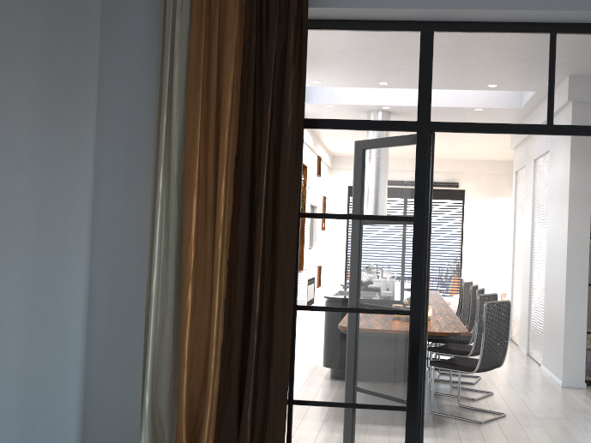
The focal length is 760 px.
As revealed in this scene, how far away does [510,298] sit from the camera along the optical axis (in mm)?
12008

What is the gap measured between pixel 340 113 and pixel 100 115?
1.30 meters

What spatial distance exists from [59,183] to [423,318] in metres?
2.00

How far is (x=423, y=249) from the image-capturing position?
4.11m

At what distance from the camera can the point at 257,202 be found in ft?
12.8

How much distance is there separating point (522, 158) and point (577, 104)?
298 inches

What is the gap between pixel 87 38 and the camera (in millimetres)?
4032

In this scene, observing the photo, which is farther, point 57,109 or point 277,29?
point 277,29

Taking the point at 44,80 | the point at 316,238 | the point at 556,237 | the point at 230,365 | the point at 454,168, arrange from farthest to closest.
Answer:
the point at 454,168 > the point at 556,237 > the point at 316,238 > the point at 230,365 > the point at 44,80

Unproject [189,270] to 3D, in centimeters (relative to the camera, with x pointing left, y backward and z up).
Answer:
(55, -395, -25)

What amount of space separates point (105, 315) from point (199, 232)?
0.70 metres

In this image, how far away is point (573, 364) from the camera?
7.98 meters

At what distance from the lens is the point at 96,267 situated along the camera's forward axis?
4151mm

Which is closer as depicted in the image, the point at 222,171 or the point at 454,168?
the point at 222,171

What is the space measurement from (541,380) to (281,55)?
5.90m

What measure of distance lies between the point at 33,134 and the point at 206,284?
1127 mm

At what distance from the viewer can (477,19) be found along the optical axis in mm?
4067

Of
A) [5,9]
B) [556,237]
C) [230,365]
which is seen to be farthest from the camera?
[556,237]

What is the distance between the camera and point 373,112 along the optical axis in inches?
165

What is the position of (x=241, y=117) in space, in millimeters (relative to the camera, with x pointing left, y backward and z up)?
(280, -3989, 540)

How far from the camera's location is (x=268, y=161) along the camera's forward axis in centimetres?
393

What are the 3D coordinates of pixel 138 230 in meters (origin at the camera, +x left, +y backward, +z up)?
(0.84, -4.12, -0.05)

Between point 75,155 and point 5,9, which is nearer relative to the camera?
point 5,9
